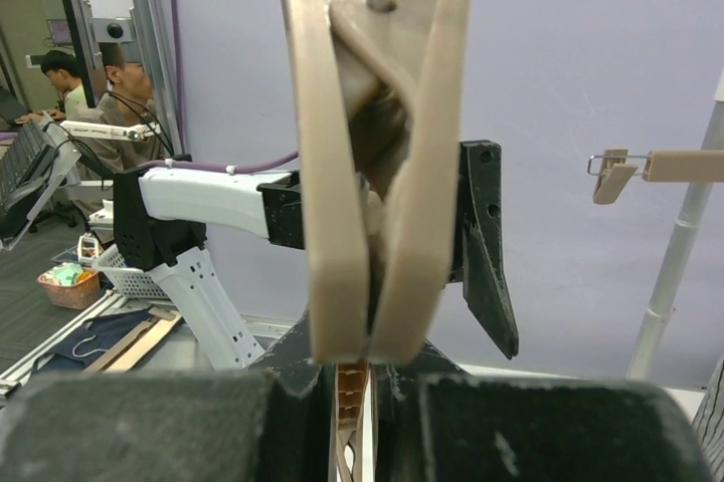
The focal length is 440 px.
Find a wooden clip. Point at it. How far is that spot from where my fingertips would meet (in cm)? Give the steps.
Where the fingertips would meet: at (356, 291), depth ≈ 15.0 cm
Wooden clip: at (615, 171), depth ≈ 39.5 cm
Ahead = object depth − fingertip depth = 39.5 − 15.0 = 24.5 cm
Right of the fingertips ≈ 23.5 cm
Down from the fingertips ≈ -8.2 cm
Straight-line distance = √(ahead² + right² + down²) = √(24.5² + 23.5² + (-8.2)²) = 34.9 cm
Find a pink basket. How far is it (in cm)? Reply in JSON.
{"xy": [73, 296], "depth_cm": 228.5}
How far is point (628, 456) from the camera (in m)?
0.031
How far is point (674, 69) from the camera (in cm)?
59.6
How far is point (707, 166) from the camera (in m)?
0.400
